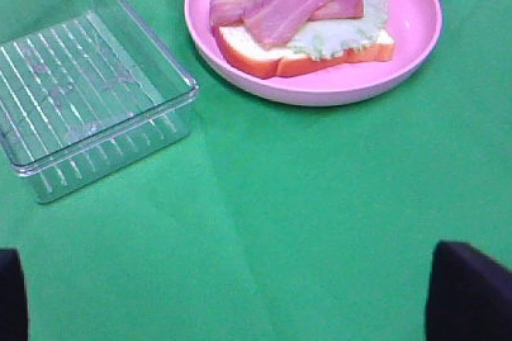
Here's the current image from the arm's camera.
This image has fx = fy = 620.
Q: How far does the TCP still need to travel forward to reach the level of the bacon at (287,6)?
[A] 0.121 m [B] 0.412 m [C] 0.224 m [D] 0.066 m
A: [B] 0.412 m
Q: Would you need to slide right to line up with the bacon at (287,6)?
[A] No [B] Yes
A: [B] Yes
